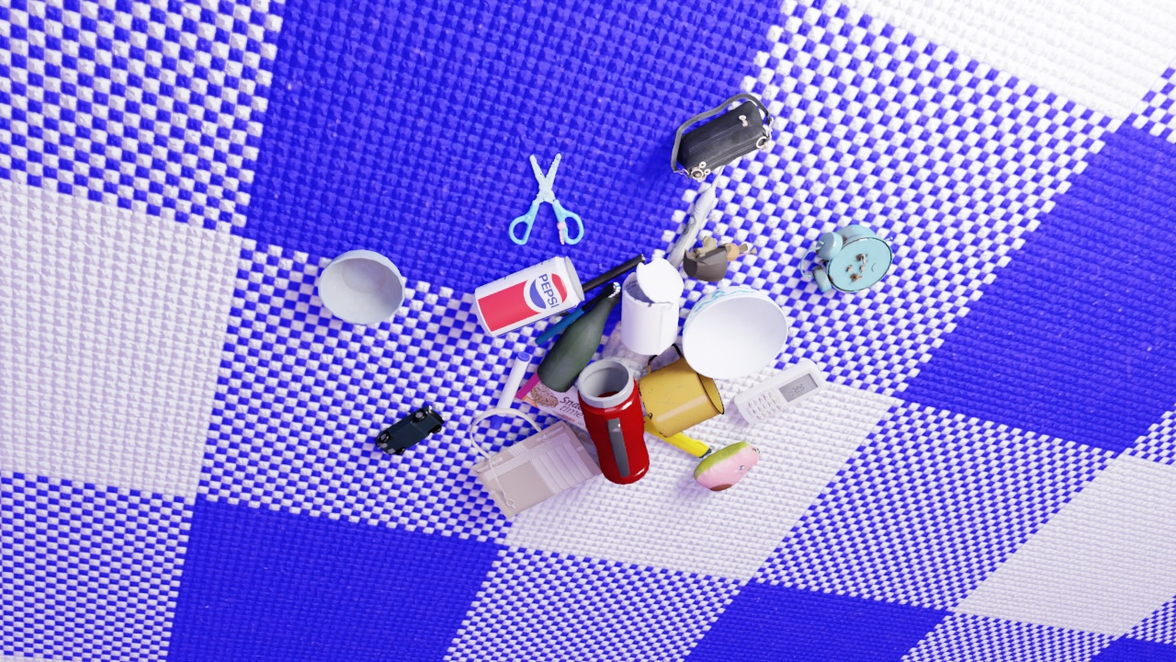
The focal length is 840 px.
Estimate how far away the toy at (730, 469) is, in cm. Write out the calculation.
Edge pixels: (697, 482), (758, 451)
Actual span across the line of sight ≈ 11.1 cm
Span in pixels = sqrt((758 - 697)^2 + (482 - 451)^2) = 68 px
Depth = focal length * actual span / span in pixels = 840 * 11.1 / 68 = 137.1 cm
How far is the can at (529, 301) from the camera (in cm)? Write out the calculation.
Edge pixels: (477, 317), (579, 277)
Actual span across the line of sight ≈ 14.1 cm
Span in pixels = sqrt((579 - 477)^2 + (317 - 277)^2) = 110 px
Depth = focal length * actual span / span in pixels = 840 * 14.1 / 110 = 107.7 cm
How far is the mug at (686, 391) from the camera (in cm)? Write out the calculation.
Edge pixels: (645, 415), (715, 383)
Actual span across the line of sight ≈ 11.2 cm
Span in pixels = sqrt((715 - 645)^2 + (415 - 383)^2) = 77 px
Depth = focal length * actual span / span in pixels = 840 * 11.2 / 77 = 122.2 cm
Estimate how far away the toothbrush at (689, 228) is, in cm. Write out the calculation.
Edge pixels: (718, 178), (671, 264)
Actual span across the line of sight ≈ 12.5 cm
Span in pixels = sqrt((718 - 671)^2 + (264 - 178)^2) = 98 px
Depth = focal length * actual span / span in pixels = 840 * 12.5 / 98 = 107.1 cm
